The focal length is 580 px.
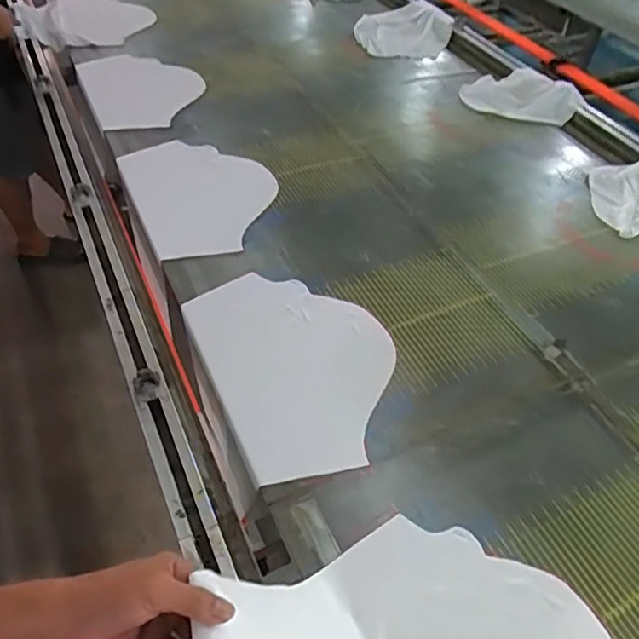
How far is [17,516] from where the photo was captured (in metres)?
1.529

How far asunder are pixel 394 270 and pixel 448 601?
1.911 ft

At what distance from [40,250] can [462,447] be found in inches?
70.59

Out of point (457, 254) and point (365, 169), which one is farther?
point (365, 169)

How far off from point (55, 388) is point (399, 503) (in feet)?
4.191

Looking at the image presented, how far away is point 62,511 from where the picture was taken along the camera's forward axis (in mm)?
1537

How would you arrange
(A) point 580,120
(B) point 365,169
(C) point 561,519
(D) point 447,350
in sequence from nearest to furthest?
(C) point 561,519, (D) point 447,350, (B) point 365,169, (A) point 580,120

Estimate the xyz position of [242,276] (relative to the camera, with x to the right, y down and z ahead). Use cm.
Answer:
(-14.0, -7.8, 104.4)

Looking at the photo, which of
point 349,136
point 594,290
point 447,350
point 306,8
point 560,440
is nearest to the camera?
point 560,440

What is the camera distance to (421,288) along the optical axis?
1046 mm

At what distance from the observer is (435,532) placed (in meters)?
0.745

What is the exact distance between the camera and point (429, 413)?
882mm

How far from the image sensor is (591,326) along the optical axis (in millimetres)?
1038

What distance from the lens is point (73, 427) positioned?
163.2 cm

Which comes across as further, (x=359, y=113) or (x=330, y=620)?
(x=359, y=113)

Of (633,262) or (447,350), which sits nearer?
(447,350)

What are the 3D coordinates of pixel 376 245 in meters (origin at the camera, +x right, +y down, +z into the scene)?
(0.117, -0.152, 1.183)

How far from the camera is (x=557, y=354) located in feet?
3.228

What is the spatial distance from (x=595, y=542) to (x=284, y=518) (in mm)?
407

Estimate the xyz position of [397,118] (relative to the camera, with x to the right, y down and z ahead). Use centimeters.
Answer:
(20.9, -54.1, 154.4)

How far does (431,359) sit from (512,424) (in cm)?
16.5

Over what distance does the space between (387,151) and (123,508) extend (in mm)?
1176

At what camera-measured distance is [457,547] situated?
28.70 inches
